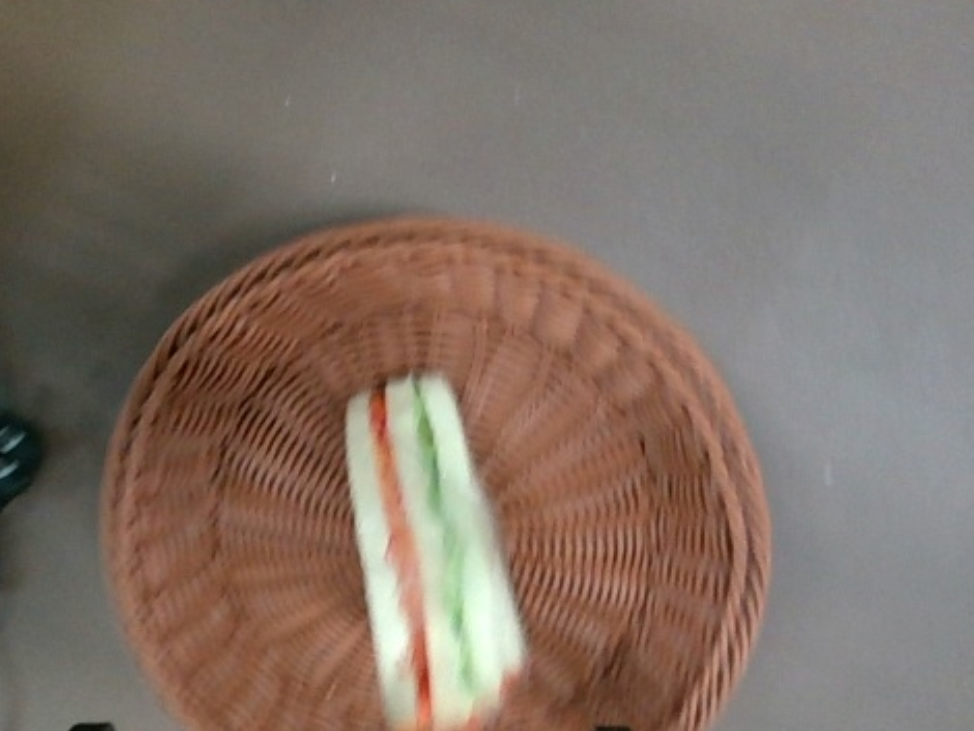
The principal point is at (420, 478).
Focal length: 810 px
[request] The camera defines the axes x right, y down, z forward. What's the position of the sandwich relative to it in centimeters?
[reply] (0.4, 3.1, 31.1)
